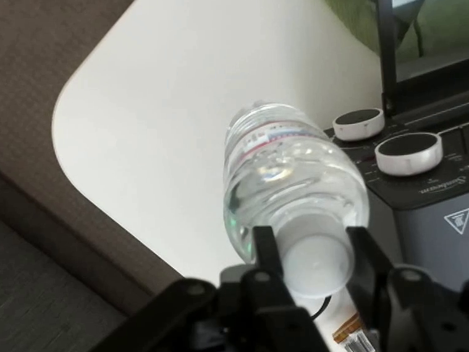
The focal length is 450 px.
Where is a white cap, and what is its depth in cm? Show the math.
Position in the image: (312, 240)
Edges: (307, 214), (324, 297)
Span in the image = √((324 − 307)² + (297 − 214)²) = 85 px
True span ≈ 2.9 cm
Distance from the camera = focal length × true span ÷ span in the image = 450 × 2.9 ÷ 85 = 15.4 cm
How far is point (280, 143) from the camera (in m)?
0.196
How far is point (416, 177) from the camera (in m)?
0.289
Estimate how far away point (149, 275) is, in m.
1.304
